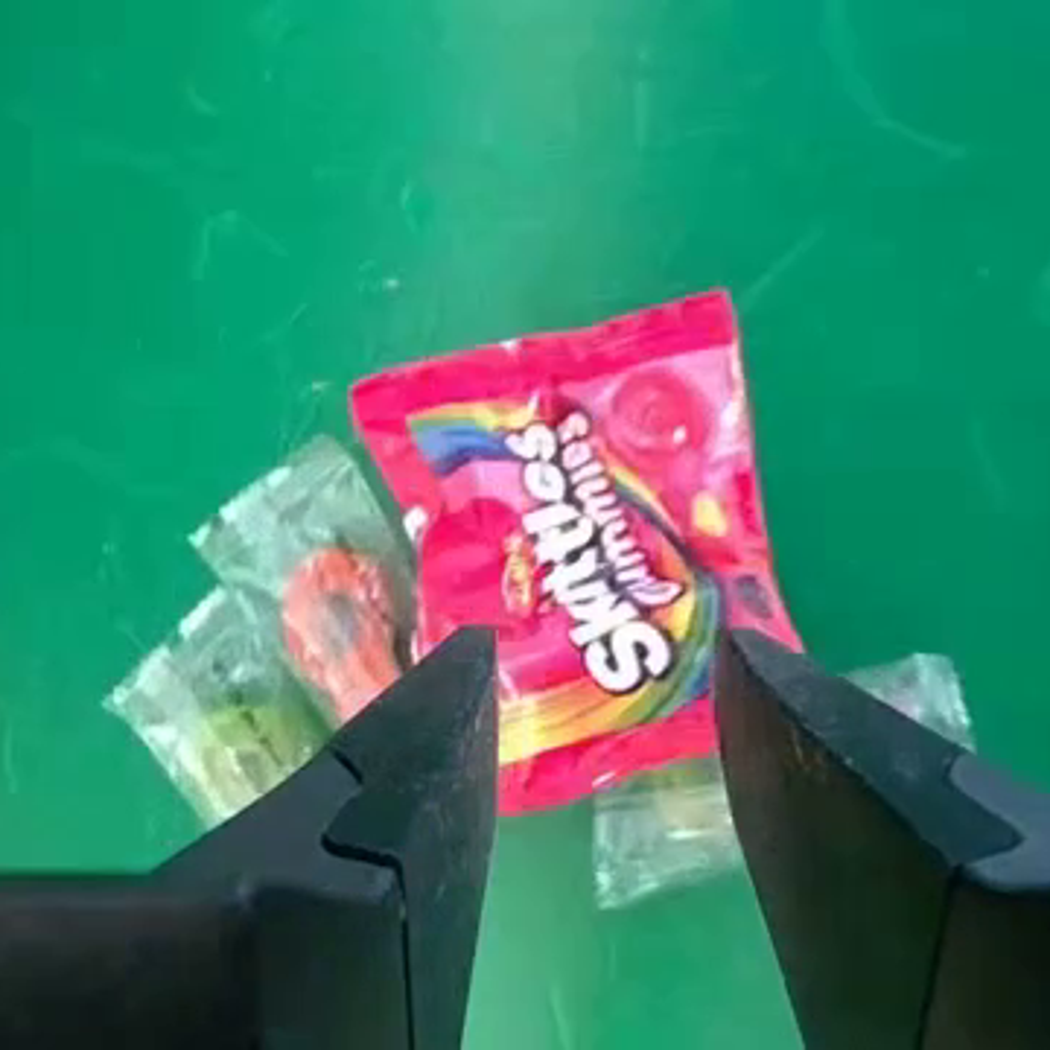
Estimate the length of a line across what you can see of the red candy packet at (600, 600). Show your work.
Physical span ≈ 8.6 cm
Endpoints: (536, 337), (641, 768)
Span in the image = √((641 - 536)² + (768 - 337)²) = 444 px
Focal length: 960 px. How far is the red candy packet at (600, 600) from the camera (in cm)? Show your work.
Depth = focal length × physical span / span in the image = 960 × 8.6 / 444 = 18.6 cm
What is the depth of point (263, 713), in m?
0.20
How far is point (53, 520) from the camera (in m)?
0.21
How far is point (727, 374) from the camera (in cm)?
18.7
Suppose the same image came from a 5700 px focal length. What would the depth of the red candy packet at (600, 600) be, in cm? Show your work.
Depth = focal length × physical span / span in the image = 5700 × 8.6 / 444 = 110.4 cm
